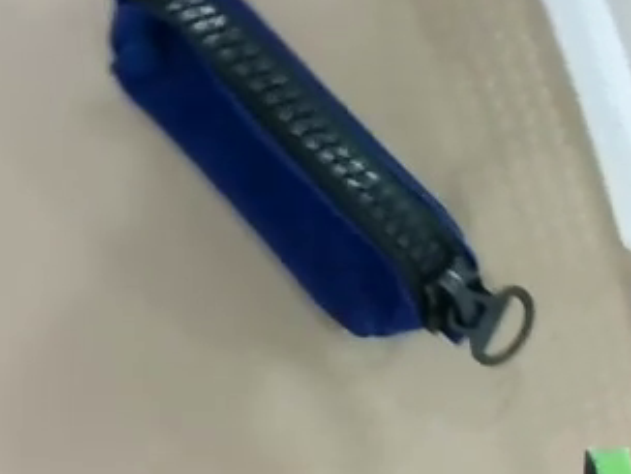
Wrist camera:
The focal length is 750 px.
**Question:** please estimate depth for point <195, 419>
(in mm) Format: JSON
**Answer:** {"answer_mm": 391}

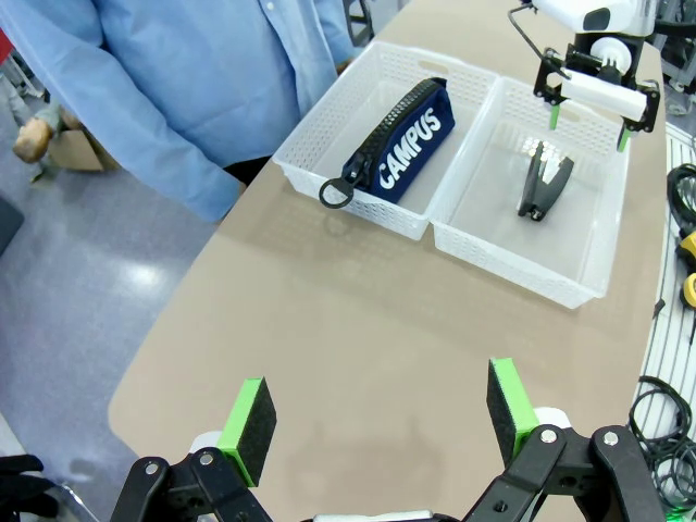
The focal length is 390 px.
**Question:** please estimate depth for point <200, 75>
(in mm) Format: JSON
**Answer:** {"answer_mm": 483}

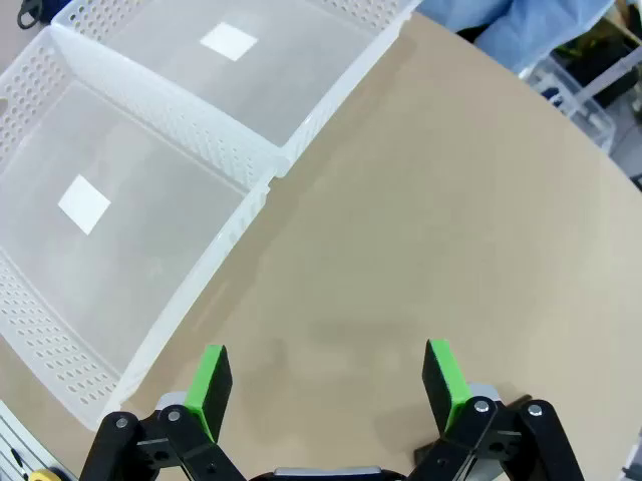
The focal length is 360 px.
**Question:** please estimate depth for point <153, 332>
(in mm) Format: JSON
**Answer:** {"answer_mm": 193}

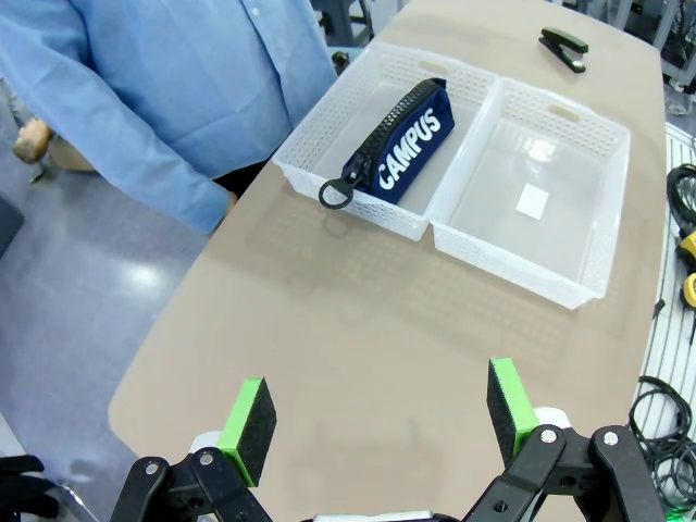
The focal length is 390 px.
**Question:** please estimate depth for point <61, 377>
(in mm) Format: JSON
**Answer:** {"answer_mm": 1463}

